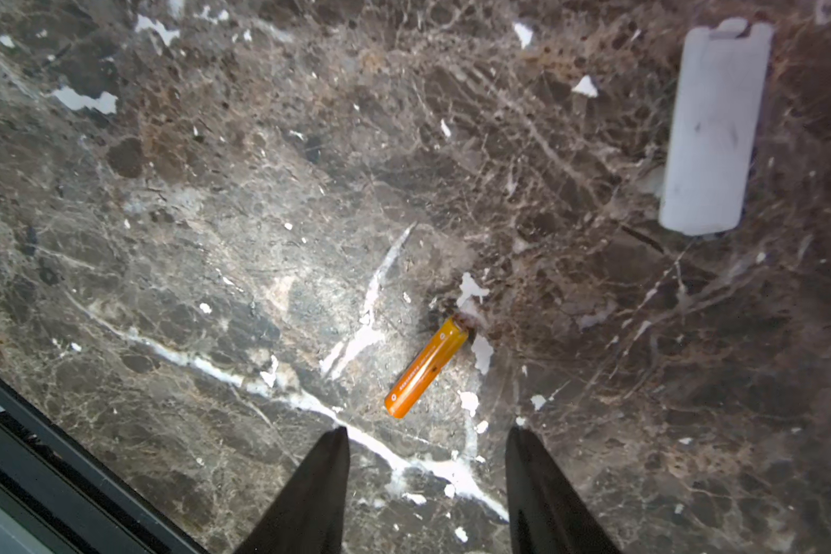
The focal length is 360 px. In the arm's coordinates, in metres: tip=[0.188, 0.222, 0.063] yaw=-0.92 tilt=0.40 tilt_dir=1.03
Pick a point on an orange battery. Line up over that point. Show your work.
Orange battery: pixel (447, 340)
Spot straight below the gripper: (438, 374)
Error right in the picture ≈ 0.004 m
Error up in the picture ≈ 0.013 m
Picture right, in the arm's axes = (cos(yaw), sin(yaw)) = (cos(-0.92), sin(-0.92)) = (0.606, -0.796)
Picture up, in the arm's axes = (-sin(yaw), cos(yaw)) = (0.796, 0.606)
Move = error right * picture right + error up * picture up = 0.004 * (0.606, -0.796) + 0.013 * (0.796, 0.606) = (0.013, 0.005) m
Target = tip + move = (0.188, 0.222) + (0.013, 0.005) = (0.201, 0.227) m
Distance to move = sqrt(0.013^2 + 0.005^2) = 0.014 m
Lined up before moving (within 0.02 m)? 0.014 < 0.02, so yes
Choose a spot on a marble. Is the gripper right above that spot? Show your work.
Marble: pixel (242, 105)
Spot straight below the gripper: (438, 374)
Error right in the picture ≈ -0.078 m
Error up in the picture ≈ 0.099 m
Picture right, in the arm's axes = (cos(yaw), sin(yaw)) = (cos(-0.92), sin(-0.92)) = (0.606, -0.796)
Picture up, in the arm's axes = (-sin(yaw), cos(yaw)) = (0.796, 0.606)
Move = error right * picture right + error up * picture up = -0.078 * (0.606, -0.796) + 0.099 * (0.796, 0.606) = (0.032, 0.122) m
Target = tip + move = (0.188, 0.222) + (0.032, 0.122) = (0.220, 0.344) m
Distance to move = sqrt(0.032^2 + 0.122^2) = 0.126 m
Lined up (within 0.02 m)? 0.126 >= 0.02, so no
